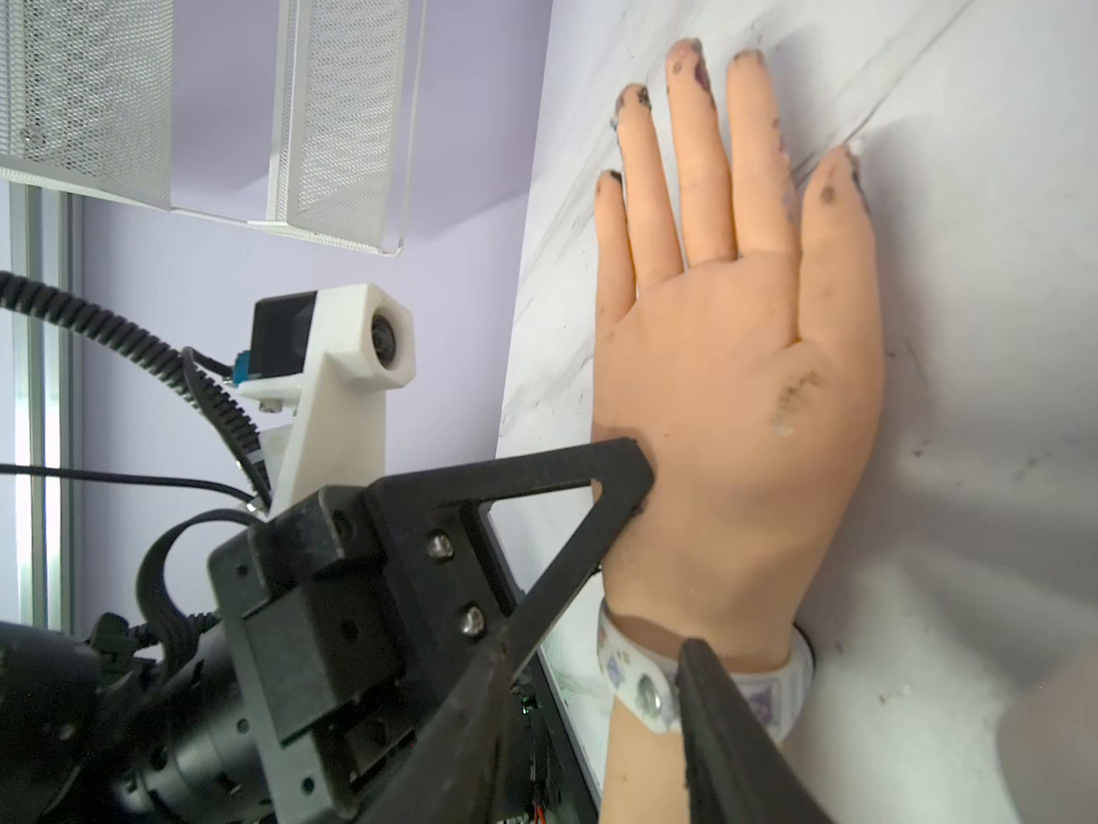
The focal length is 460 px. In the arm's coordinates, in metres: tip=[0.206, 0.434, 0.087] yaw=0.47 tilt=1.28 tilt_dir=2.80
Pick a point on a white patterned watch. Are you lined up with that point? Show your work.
White patterned watch: pixel (640, 673)
Where the gripper would land if lowered straight down: (768, 651)
Error right in the picture ~ -0.020 m
Error up in the picture ~ -0.006 m
Picture right, in the arm's axes = (cos(yaw), sin(yaw)) = (cos(0.47), sin(0.47)) = (0.892, 0.453)
Picture up, in the arm's axes = (-sin(yaw), cos(yaw)) = (-0.453, 0.892)
Move = error right * picture right + error up * picture up = -0.020 * (0.892, 0.453) + (-0.006) * (-0.453, 0.892) = (-0.015, -0.014) m
Target = tip + move = (0.206, 0.434) + (-0.015, -0.014) = (0.191, 0.420) m
Distance to move = sqrt((-0.015)**2 + (-0.014)**2) = 0.021 m
Lined up (within 0.02 m)? 0.021 >= 0.02, so no
